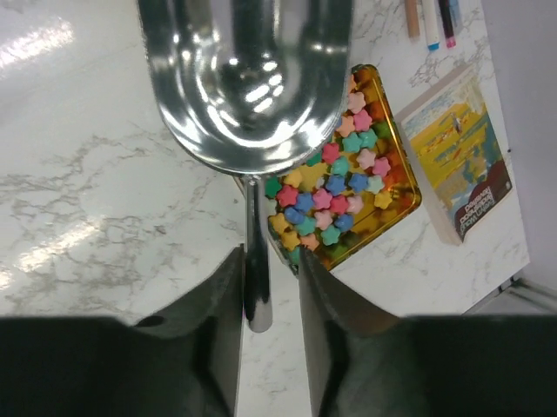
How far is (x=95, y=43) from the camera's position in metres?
0.293

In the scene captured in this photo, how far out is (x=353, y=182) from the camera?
39.0cm

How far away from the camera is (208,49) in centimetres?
12.6

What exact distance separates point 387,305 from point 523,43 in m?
0.370

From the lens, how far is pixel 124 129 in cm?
31.4

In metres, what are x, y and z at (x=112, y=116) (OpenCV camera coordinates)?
(-0.150, -0.085, 0.309)

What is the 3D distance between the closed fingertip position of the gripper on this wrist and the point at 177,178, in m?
0.220

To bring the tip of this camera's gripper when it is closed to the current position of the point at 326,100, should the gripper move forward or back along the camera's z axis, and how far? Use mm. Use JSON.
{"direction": "back", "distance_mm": 18}

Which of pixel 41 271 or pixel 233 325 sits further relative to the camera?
pixel 41 271

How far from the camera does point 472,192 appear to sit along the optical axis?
45.1 centimetres

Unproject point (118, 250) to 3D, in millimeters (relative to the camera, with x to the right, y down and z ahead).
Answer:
(-156, 41, 334)

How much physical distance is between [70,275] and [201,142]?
0.271 meters

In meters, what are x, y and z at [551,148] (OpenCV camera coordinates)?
(0.359, -0.079, 0.440)

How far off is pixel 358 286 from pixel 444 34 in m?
0.333

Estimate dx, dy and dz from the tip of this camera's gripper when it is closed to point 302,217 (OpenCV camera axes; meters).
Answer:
(0.030, -0.012, 0.222)

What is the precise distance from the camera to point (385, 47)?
15.35 inches

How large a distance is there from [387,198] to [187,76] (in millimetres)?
331

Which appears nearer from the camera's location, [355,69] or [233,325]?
[233,325]

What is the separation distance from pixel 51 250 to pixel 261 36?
0.295 meters

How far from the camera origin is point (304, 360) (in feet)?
1.449

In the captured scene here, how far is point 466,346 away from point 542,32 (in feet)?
1.641

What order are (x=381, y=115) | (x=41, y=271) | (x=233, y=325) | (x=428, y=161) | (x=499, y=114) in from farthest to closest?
1. (x=499, y=114)
2. (x=428, y=161)
3. (x=381, y=115)
4. (x=41, y=271)
5. (x=233, y=325)

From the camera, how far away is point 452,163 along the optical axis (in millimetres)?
429

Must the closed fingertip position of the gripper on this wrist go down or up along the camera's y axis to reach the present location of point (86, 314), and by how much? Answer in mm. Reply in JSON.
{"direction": "down", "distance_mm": 84}

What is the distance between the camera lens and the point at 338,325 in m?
0.069

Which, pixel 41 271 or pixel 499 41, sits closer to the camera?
pixel 41 271

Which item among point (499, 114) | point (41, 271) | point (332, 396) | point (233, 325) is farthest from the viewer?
point (499, 114)
